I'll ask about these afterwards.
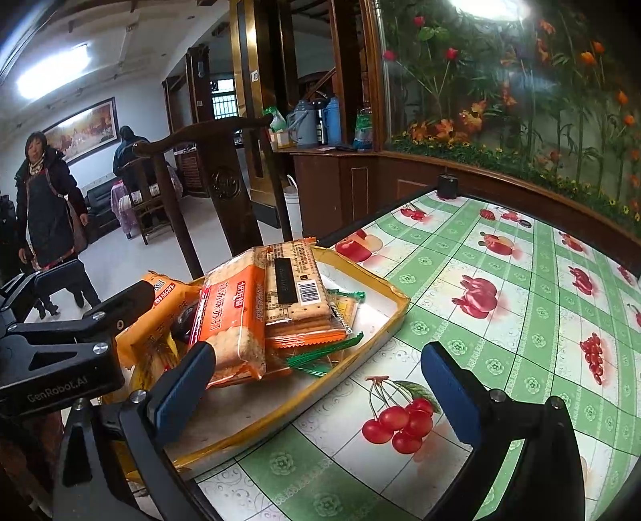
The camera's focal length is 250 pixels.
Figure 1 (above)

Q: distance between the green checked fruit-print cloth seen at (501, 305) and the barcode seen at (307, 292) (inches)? About 9.9 in.
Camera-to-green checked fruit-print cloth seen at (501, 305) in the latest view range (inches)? About 9.8 in.
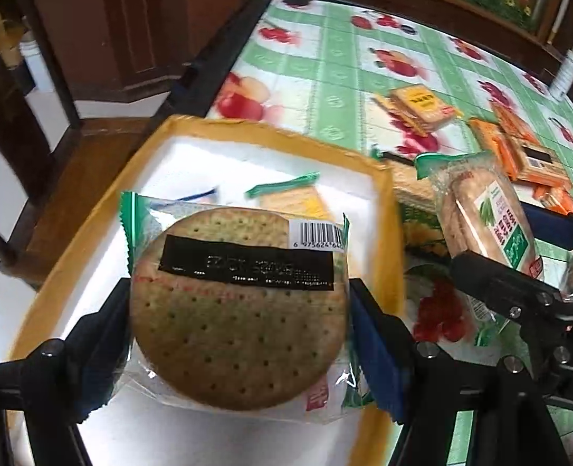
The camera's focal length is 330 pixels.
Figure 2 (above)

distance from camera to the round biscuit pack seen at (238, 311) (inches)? About 3.8 in.
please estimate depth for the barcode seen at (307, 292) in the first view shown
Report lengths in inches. About 7.2 in.
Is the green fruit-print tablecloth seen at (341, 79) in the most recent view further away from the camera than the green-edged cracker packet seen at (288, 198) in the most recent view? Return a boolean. True
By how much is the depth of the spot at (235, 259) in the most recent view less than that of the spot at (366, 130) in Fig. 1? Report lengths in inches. 47.1 in.
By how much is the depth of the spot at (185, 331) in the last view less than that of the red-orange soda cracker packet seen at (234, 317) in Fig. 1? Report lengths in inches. 2.2 in.
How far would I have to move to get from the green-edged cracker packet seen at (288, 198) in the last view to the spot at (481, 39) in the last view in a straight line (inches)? About 55.2 in.
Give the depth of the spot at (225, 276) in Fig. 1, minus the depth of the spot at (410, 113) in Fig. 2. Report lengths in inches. -5.6 in.
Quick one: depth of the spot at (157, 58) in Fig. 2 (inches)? About 49.8 in.
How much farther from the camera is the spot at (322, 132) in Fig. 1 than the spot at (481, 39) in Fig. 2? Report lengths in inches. 20.2 in.
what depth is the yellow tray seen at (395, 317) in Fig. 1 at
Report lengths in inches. About 8.2 in.
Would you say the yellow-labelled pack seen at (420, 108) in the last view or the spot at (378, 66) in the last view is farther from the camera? The spot at (378, 66) in the last view.
